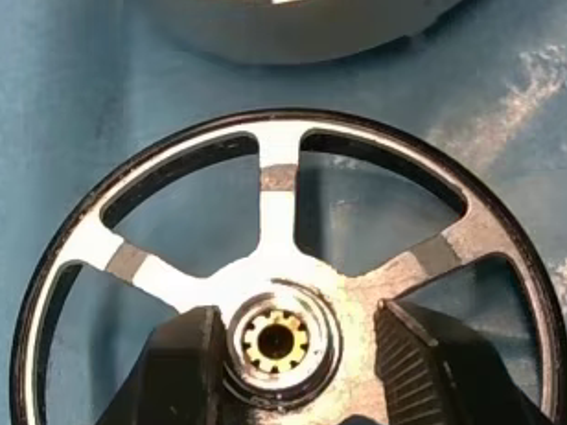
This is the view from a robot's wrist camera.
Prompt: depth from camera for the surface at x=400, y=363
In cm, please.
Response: 9.3 centimetres.

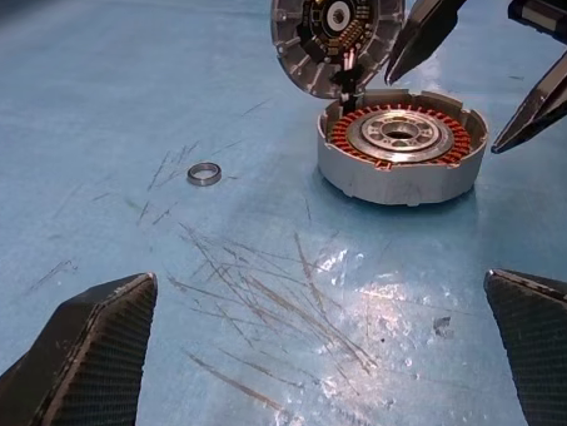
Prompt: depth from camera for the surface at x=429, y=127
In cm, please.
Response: 28.4 centimetres.

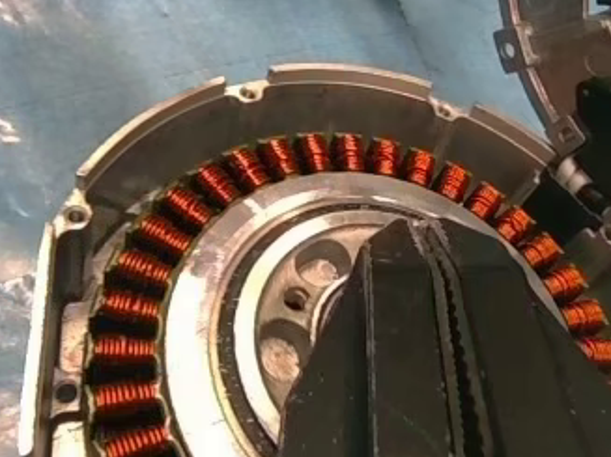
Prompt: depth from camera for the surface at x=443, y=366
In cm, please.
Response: 6.8 centimetres.

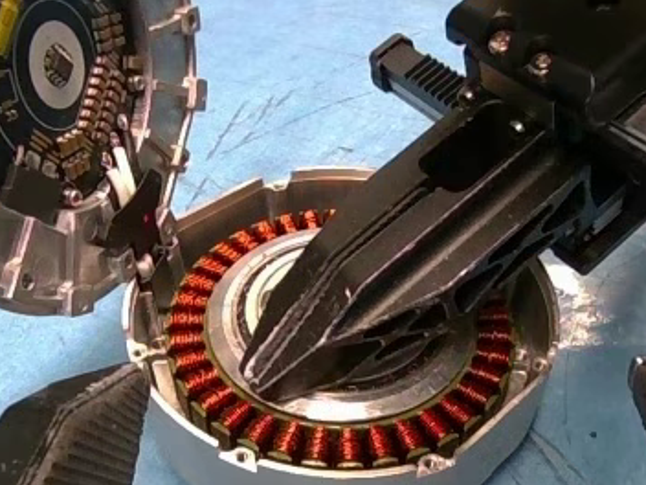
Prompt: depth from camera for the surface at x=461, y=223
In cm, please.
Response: 13.7 centimetres.

